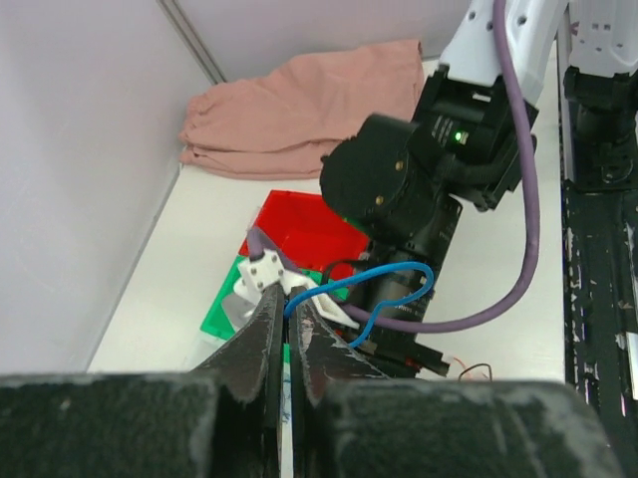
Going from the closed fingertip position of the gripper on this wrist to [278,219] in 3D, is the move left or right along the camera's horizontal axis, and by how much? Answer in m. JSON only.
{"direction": "left", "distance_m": 0.053}

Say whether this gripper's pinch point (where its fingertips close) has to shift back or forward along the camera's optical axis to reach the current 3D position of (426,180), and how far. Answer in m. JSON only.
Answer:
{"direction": "forward", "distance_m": 0.115}

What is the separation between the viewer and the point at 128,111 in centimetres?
81.9

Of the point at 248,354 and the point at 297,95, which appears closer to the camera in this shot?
the point at 248,354

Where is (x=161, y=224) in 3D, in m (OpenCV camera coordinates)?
(-0.314, -0.029, 0.844)

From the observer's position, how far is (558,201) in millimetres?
581

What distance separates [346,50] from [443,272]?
57.5 cm

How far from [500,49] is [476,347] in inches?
13.87

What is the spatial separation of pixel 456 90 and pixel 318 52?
718mm

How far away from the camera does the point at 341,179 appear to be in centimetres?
25.7

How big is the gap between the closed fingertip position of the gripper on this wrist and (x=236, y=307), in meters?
0.115

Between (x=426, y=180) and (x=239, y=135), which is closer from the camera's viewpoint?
(x=426, y=180)

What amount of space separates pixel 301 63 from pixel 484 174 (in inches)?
28.26

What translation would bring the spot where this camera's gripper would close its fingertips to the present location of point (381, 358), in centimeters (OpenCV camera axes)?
(5.0, 5.7, 12.6)

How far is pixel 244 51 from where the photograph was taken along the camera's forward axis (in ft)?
3.216

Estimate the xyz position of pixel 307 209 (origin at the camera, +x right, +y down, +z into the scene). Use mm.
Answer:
(-18, -45, 657)

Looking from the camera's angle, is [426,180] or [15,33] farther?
[15,33]

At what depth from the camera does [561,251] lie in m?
0.545

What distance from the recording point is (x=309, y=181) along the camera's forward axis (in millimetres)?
761

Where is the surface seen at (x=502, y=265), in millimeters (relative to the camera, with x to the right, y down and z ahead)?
(232, 34, 560)

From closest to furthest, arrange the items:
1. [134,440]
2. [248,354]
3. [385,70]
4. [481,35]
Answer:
[134,440], [248,354], [481,35], [385,70]

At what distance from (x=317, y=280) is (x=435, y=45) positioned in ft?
1.951

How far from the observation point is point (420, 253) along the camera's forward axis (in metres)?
0.289

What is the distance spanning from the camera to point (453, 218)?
0.308 metres

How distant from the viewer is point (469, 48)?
29.7 cm

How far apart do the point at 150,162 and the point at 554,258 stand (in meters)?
0.743

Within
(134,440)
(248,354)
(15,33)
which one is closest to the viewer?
(134,440)
